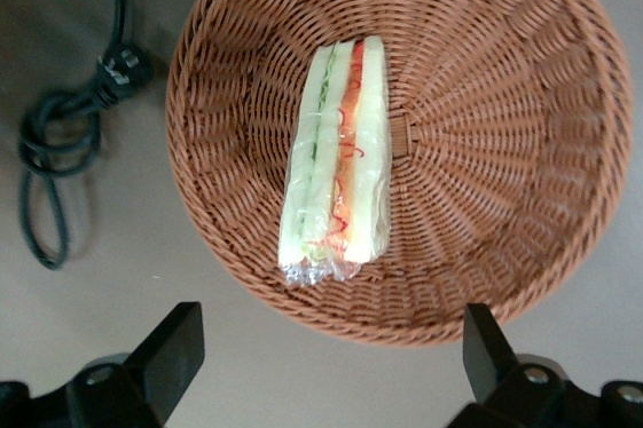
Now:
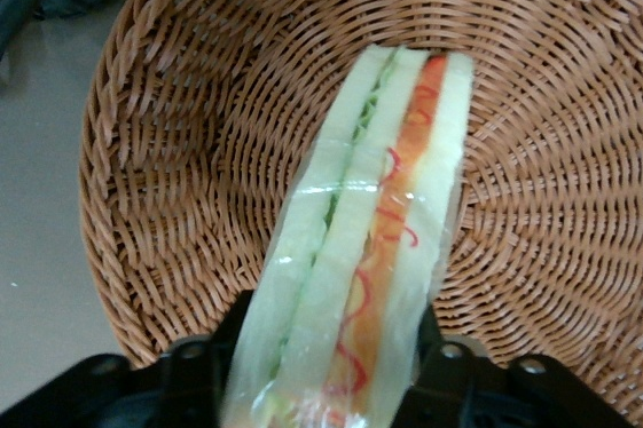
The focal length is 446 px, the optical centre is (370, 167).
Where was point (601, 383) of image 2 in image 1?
[539, 210]
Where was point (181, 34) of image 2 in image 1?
[204, 82]
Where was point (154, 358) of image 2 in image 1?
[256, 278]
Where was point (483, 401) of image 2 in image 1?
on the gripper
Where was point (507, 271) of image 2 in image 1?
[458, 160]
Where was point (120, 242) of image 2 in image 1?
[213, 217]
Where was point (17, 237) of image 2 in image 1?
[147, 246]
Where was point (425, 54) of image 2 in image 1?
[351, 41]
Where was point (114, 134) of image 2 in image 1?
[188, 154]
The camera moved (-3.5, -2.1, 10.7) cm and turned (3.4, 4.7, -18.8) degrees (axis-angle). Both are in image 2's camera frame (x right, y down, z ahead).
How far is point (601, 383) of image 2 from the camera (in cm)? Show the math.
Match in image 1: (539, 210)
Lens distortion: small
Corrected for the turn = (539, 210) rotated by (-3.4, -4.7, 18.8) degrees = (474, 281)
Parallax in x = 474 - 601 = -127 px
Pixels from centre = 474 - 370 = 104 px
Depth = (focal length * move right - pixels from centre * move ahead) / parallax = (446 * (-3.5) - 104 * 10.7) / (-127) = (-1561 - 1112.8) / (-127) = -2673.8 / (-127) = 21.1 cm
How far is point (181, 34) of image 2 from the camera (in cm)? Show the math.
Match in image 1: (204, 82)
Lens distortion: small
Corrected for the turn = (204, 82) rotated by (-3.4, -4.7, 18.8) degrees = (197, 51)
Parallax in y = 51 - 34 = 17 px
Pixels from centre = 51 - 167 = -116 px
Depth = (focal length * move down - pixels from centre * move ahead) / parallax = (446 * (-2.1) - (-116) * 10.7) / 17 = (-936.6 - (-1241.2)) / 17 = 304.6 / 17 = 17.9 cm
